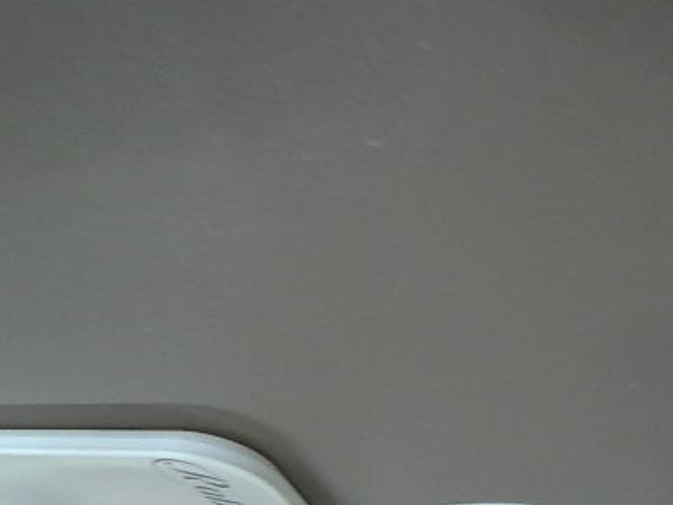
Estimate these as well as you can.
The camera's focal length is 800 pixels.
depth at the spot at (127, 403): 26 cm.
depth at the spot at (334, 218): 17 cm.
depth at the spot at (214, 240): 18 cm.
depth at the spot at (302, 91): 14 cm.
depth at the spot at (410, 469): 27 cm.
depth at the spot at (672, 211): 15 cm.
